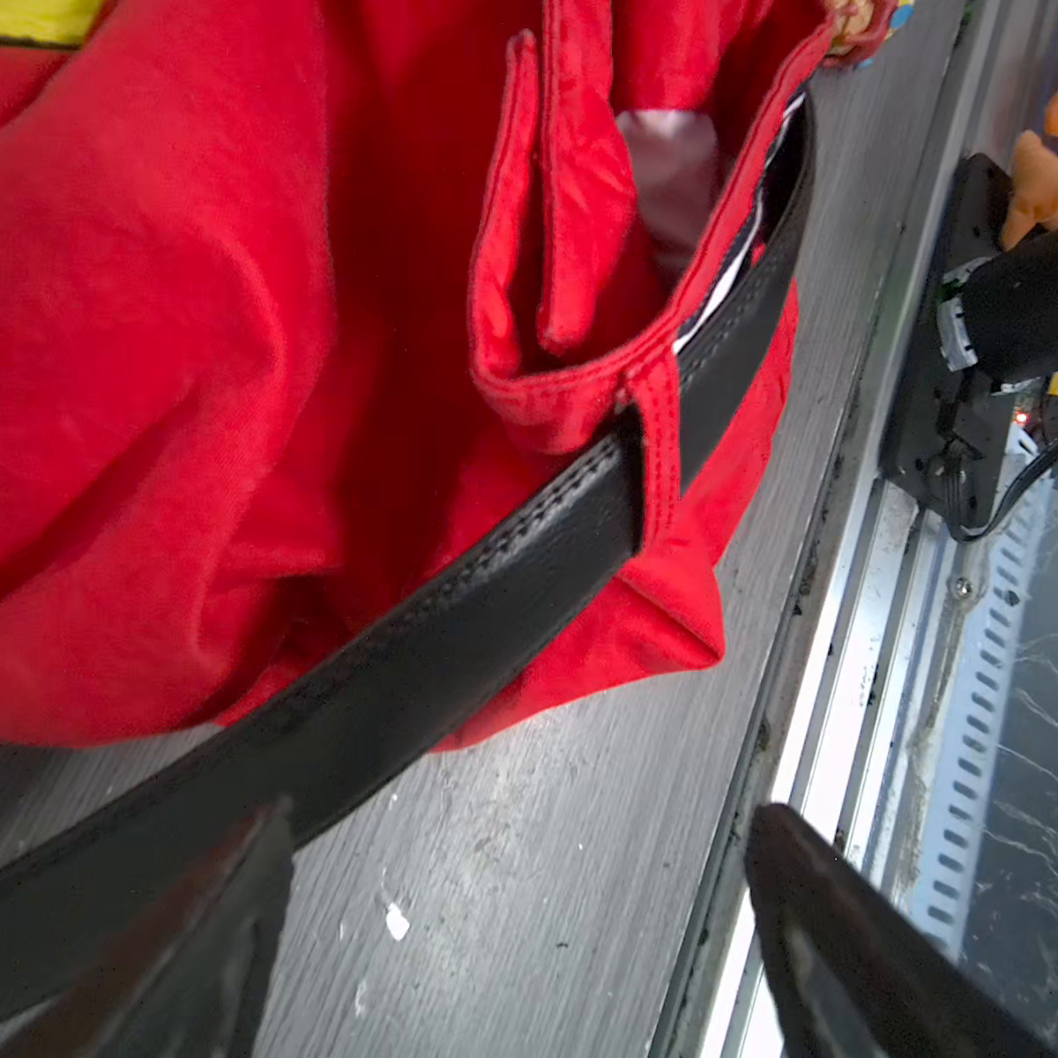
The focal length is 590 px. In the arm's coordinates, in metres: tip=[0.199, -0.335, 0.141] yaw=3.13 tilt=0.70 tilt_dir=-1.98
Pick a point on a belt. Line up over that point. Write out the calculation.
Belt: pixel (379, 659)
Spot straight below the gripper: (401, 715)
Gap right in the image ≈ -0.020 m
Gap up in the image ≈ 0.027 m
Image right, in the arm's axes = (cos(yaw), sin(yaw)) = (cos(3.13), sin(3.13)) = (-1.000, 0.012)
Image up, in the arm's axes = (-sin(yaw), cos(yaw)) = (-0.012, -1.000)
Move = gap right × image right + gap up × image up = -0.020 × (-1.000, 0.012) + 0.027 × (-0.012, -1.000) = (0.020, -0.027) m
Goal = tip + move = (0.199, -0.335) + (0.020, -0.027) = (0.219, -0.362) m
Length of the move = √(0.020² + (-0.027)²) = 0.034 m
Lined up before the move (within 0.02 m)? 0.034 ≥ 0.02, so no
